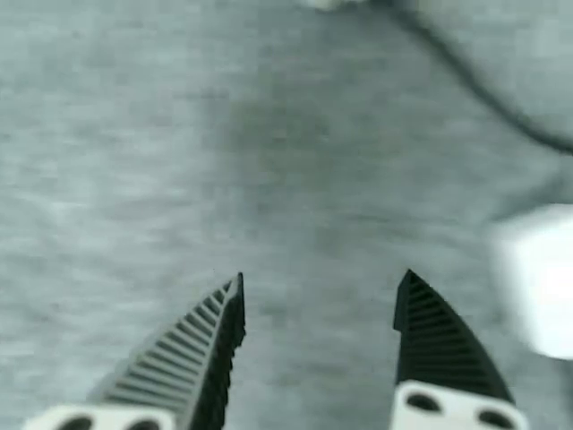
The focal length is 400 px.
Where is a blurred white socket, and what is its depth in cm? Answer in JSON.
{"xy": [538, 278], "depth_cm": 14.9}
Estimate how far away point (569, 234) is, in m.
0.14
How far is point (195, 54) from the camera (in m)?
0.14
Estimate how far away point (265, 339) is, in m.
0.16
